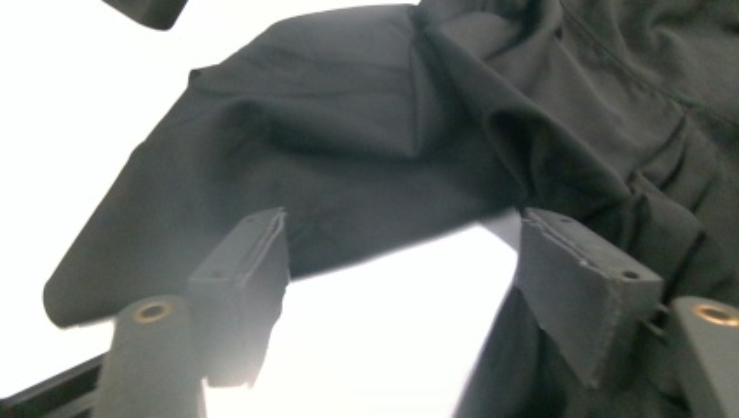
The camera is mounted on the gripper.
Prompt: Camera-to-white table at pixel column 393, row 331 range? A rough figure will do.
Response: 133 mm.

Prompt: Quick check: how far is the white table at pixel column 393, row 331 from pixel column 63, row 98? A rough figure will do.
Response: 196 mm.

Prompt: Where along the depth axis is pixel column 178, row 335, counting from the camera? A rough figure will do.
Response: 60 mm.

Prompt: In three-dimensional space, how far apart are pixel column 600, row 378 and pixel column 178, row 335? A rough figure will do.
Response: 75 mm.

